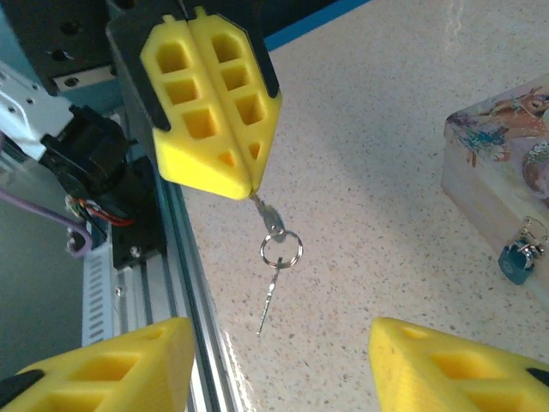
**Let me know the depth of the tiny dark bluish-grey padlock at (x=517, y=260).**
roughly 25.4 cm

**Let me know the depth of the surface at (x=76, y=32).**
roughly 12.1 cm

**Let me know the depth of the surface at (x=338, y=289).**
roughly 32.5 cm

**Let me know the depth of the surface at (x=39, y=202).**
roughly 58.5 cm

**Let me know the depth of the surface at (x=87, y=338).**
roughly 38.0 cm

**Let me know the depth of the surface at (x=361, y=332).**
roughly 29.5 cm

**Report the point-to-point distance between the tiny dark bluish-grey padlock at (x=517, y=260) and the surface at (x=76, y=32).**
roughly 30.8 cm

**How much distance separates the camera from the surface at (x=378, y=123)?**
roughly 44.0 cm

